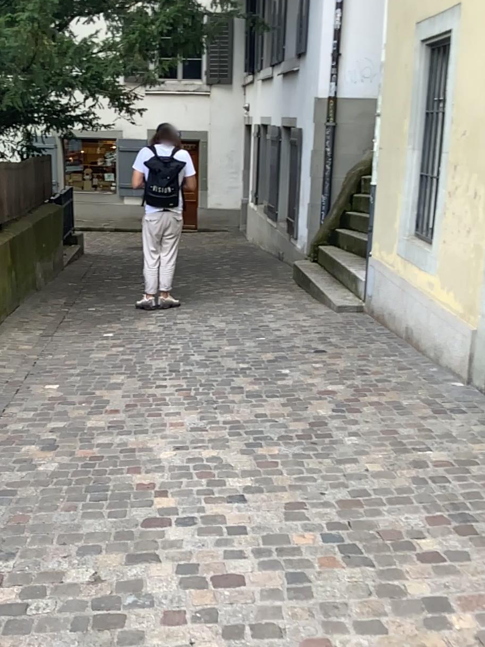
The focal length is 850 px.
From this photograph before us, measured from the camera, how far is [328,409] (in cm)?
472

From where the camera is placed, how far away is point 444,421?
14.6 feet

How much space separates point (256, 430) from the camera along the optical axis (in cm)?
444

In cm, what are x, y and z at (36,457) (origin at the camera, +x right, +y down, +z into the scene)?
(-100, 66, 407)

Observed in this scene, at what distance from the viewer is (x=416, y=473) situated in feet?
12.3

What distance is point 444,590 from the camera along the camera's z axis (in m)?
2.72

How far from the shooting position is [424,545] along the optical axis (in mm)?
3040

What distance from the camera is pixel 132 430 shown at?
4509mm

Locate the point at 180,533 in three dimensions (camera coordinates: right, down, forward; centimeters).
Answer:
(-24, 80, 319)

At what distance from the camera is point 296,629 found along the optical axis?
2.50m

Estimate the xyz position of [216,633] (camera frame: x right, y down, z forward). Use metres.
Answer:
(-0.08, 0.92, 2.48)

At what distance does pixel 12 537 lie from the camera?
3.17 metres
